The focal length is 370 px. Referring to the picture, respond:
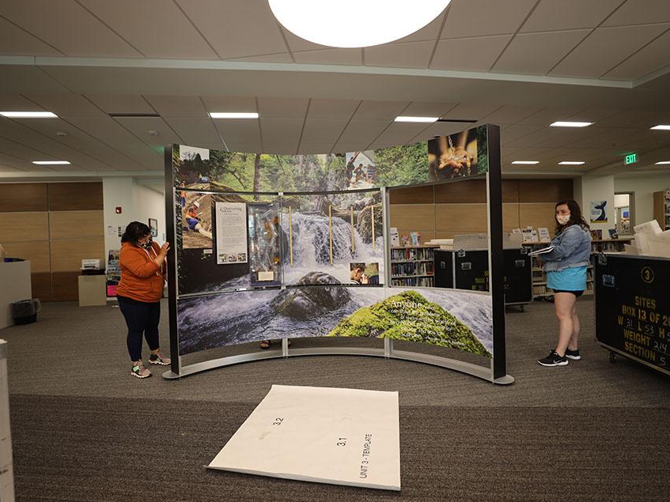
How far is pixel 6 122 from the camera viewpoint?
5148mm

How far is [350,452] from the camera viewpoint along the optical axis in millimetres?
2172

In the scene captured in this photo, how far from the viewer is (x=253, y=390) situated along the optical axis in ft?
10.4

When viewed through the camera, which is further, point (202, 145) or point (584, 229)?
point (202, 145)

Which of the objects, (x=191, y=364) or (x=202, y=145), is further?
(x=202, y=145)

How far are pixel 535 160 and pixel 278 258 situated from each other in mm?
7636

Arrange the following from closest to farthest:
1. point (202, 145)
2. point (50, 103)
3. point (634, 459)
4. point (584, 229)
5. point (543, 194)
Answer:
point (634, 459) → point (584, 229) → point (50, 103) → point (202, 145) → point (543, 194)

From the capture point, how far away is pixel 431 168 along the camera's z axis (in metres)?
3.53

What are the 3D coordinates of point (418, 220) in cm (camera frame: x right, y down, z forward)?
(224, -82, 1005)

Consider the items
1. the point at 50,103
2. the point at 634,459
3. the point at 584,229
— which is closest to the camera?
the point at 634,459

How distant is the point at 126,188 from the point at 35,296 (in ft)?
11.9

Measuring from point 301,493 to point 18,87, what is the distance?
4897 mm

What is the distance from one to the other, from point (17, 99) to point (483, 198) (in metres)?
10.0

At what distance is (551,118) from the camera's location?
577 cm

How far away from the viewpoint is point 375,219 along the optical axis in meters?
3.89

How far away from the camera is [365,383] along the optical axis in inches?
132

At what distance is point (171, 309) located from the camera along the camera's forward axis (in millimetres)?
3410

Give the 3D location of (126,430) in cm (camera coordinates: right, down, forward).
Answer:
(-144, 124, 250)

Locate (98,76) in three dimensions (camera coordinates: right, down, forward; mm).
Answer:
(-2475, -1827, 3763)

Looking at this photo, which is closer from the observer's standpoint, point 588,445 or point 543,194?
point 588,445

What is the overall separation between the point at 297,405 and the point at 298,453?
66 cm

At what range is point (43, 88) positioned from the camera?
394 cm

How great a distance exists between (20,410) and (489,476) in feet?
11.1
